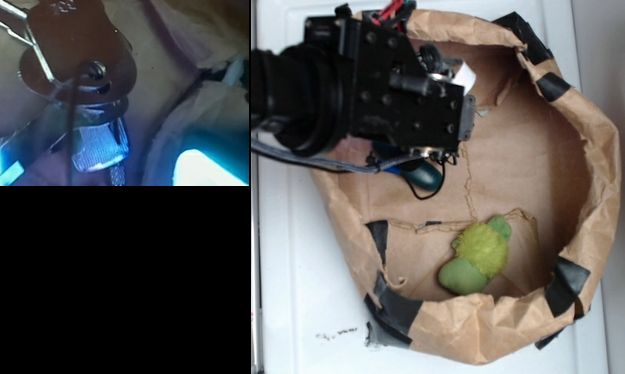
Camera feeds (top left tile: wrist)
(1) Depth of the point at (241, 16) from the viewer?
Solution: 8 cm
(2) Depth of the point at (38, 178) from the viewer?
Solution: 7 cm
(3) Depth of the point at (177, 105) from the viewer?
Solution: 9 cm
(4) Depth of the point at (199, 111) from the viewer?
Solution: 8 cm
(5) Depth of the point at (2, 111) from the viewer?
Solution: 7 cm
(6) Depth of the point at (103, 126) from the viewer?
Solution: 8 cm
